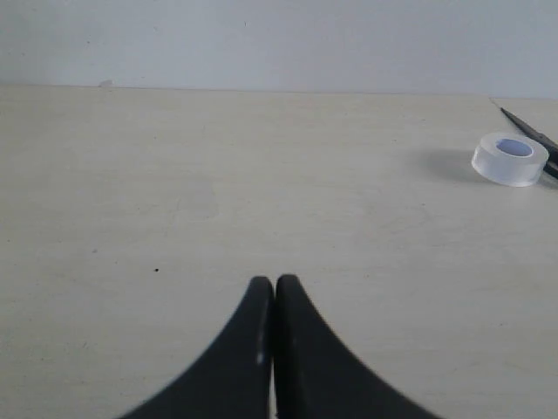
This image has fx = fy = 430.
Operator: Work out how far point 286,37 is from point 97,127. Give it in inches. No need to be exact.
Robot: It comes to 11 inches.
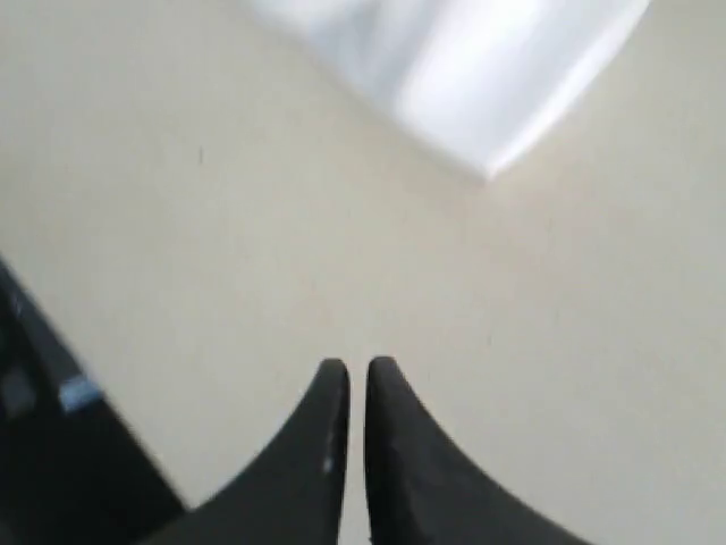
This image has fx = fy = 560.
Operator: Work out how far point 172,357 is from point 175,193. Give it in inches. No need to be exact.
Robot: It comes to 4 inches.
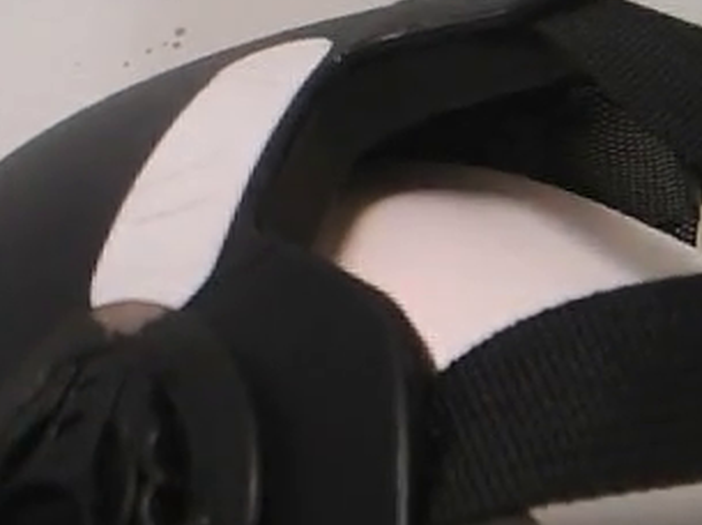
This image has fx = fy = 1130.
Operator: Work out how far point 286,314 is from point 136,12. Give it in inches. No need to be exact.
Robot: It comes to 19 inches.
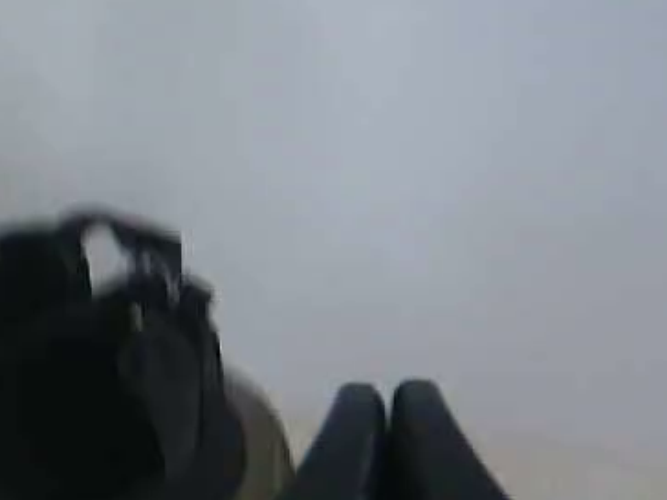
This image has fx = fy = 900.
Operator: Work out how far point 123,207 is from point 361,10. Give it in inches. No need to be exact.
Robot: It comes to 9 inches.
